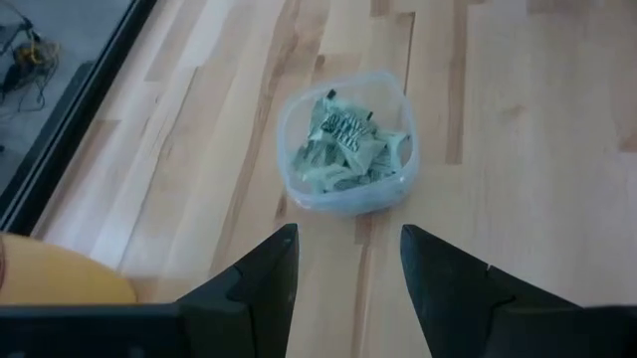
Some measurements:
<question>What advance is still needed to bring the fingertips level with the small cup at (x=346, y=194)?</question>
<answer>Approximately 6.4 cm.</answer>
